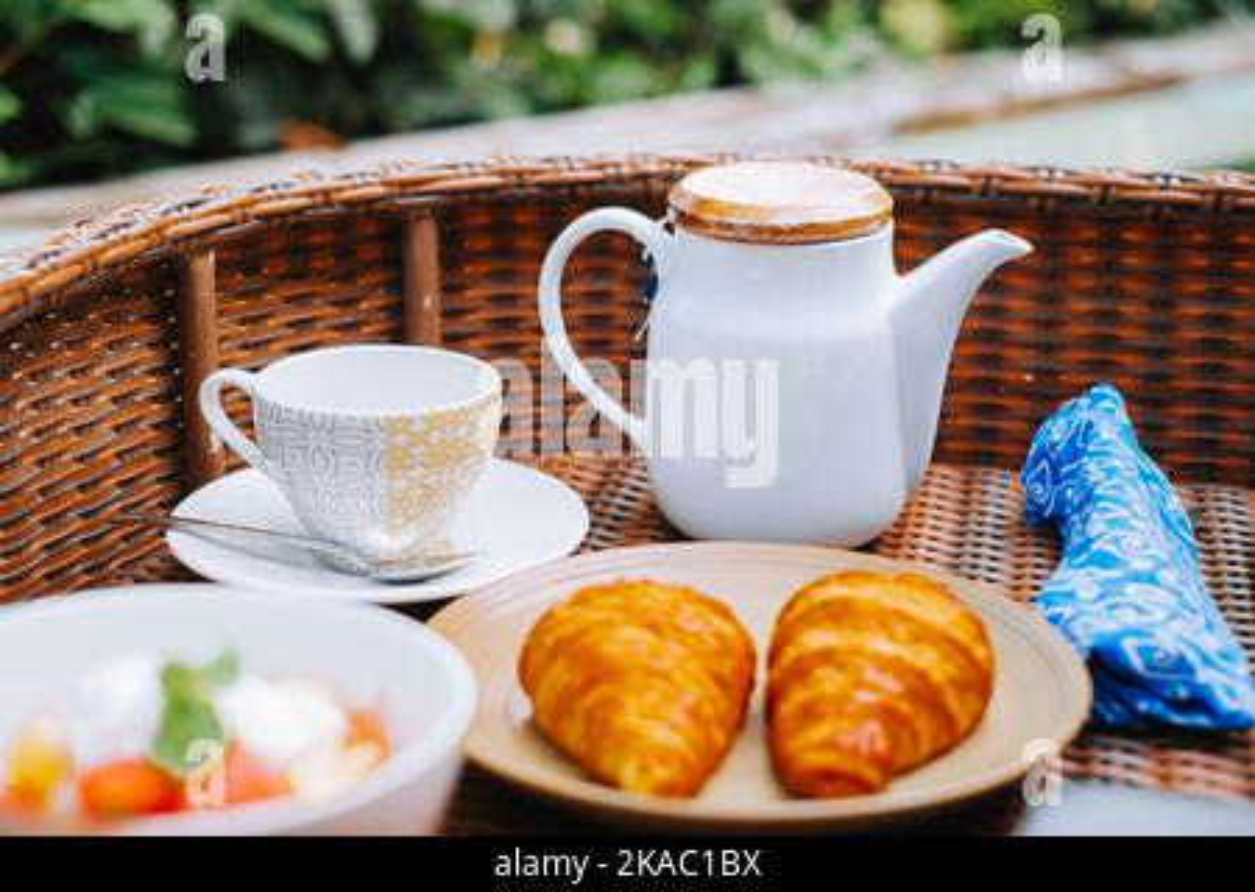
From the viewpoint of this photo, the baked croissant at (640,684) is 89cm away.
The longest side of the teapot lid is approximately 9cm.
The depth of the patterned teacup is 103cm.
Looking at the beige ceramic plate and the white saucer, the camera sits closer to the beige ceramic plate.
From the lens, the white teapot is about 108cm away.
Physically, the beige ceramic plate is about 23cm in length.
